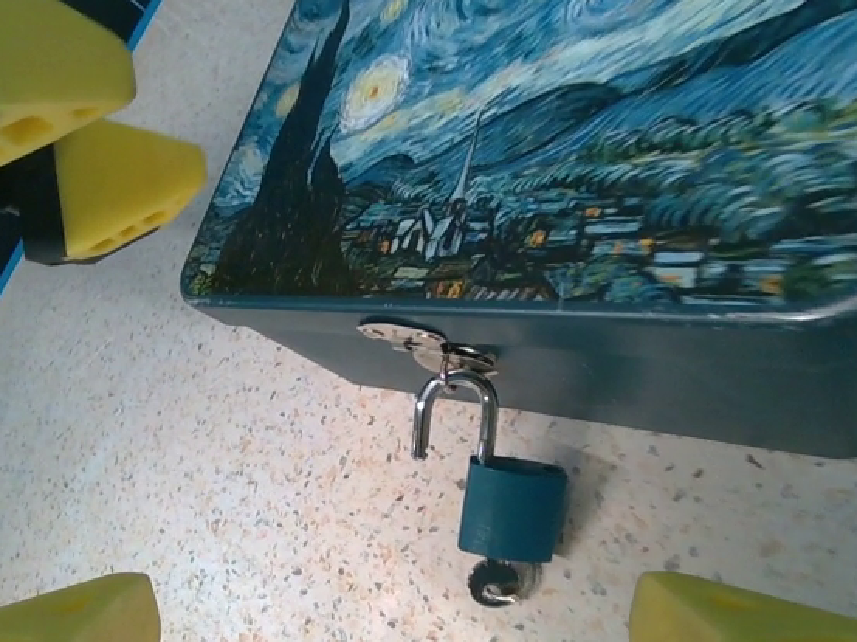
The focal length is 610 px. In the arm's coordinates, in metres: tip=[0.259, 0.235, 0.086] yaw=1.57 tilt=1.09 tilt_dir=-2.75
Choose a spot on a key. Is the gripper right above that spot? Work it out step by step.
Key: pixel (501, 583)
Going straight down, the gripper lands at: (582, 641)
Offset right in the image ≈ -0.016 m
Offset up in the image ≈ 0.015 m
Image right, in the arm's axes = (cos(yaw), sin(yaw)) = (cos(1.57), sin(1.57)) = (0.001, 1.000)
Image up, in the arm's axes = (-sin(yaw), cos(yaw)) = (-1.000, 0.001)
Move = offset right · image right + offset up · image up = -0.016 · (0.001, 1.000) + 0.015 · (-1.000, 0.001) = (-0.015, -0.016) m
New position = tip + move = (0.259, 0.235) + (-0.015, -0.016) = (0.244, 0.219) m
Distance to move = √((-0.015)² + (-0.016)²) = 0.022 m
Lined up (within 0.02 m)? 0.022 ≥ 0.02, so no
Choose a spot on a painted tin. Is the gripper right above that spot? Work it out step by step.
Painted tin: pixel (585, 138)
Going straight down, the gripper lands at: (582, 641)
Offset right in the image ≈ 0.042 m
Offset up in the image ≈ 0.074 m
Image right, in the arm's axes = (cos(yaw), sin(yaw)) = (cos(1.57), sin(1.57)) = (0.001, 1.000)
Image up, in the arm's axes = (-sin(yaw), cos(yaw)) = (-1.000, 0.001)
Move = offset right · image right + offset up · image up = 0.042 · (0.001, 1.000) + 0.074 · (-1.000, 0.001) = (-0.074, 0.042) m
New position = tip + move = (0.259, 0.235) + (-0.074, 0.042) = (0.185, 0.277) m
Distance to move = √((-0.074)² + 0.042²) = 0.085 m
Lined up (within 0.02 m)? 0.085 ≥ 0.02, so no
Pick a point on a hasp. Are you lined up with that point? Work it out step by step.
Hasp: pixel (403, 335)
Going straight down, the gripper lands at: (582, 641)
Offset right in the image ≈ -0.005 m
Offset up in the image ≈ 0.057 m
Image right, in the arm's axes = (cos(yaw), sin(yaw)) = (cos(1.57), sin(1.57)) = (0.001, 1.000)
Image up, in the arm's axes = (-sin(yaw), cos(yaw)) = (-1.000, 0.001)
Move = offset right · image right + offset up · image up = -0.005 · (0.001, 1.000) + 0.057 · (-1.000, 0.001) = (-0.057, -0.005) m
New position = tip + move = (0.259, 0.235) + (-0.057, -0.005) = (0.202, 0.230) m
Distance to move = √((-0.057)² + (-0.005)²) = 0.057 m
Lined up (within 0.02 m)? 0.057 ≥ 0.02, so no
